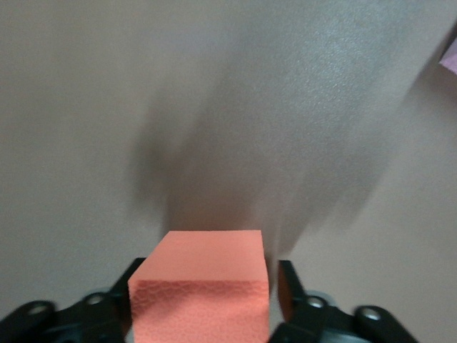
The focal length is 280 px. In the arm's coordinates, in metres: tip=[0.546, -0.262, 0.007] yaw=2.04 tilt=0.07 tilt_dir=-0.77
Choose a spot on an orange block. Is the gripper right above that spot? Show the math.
Orange block: at (198, 289)
Where the gripper would land: (213, 279)
Offset right in the picture: about 0.001 m
Offset up in the picture: about 0.021 m, after correcting for the viewing angle (in raw pixels, the point is below the landing spot)
Picture right, in the arm's axes = (cos(yaw), sin(yaw)) = (cos(2.04), sin(2.04)) = (-0.452, 0.892)
Picture up, in the arm's axes = (-sin(yaw), cos(yaw)) = (-0.892, -0.452)
Move = offset right * picture right + offset up * picture up = 0.001 * (-0.452, 0.892) + 0.021 * (-0.892, -0.452) = (-0.019, -0.009) m
Target = tip + move = (0.546, -0.262) + (-0.019, -0.009) = (0.527, -0.271) m
Distance to move = sqrt((-0.019)^2 + (-0.009)^2) = 0.021 m
Lined up (within 0.02 m)? 0.021 >= 0.02, so no
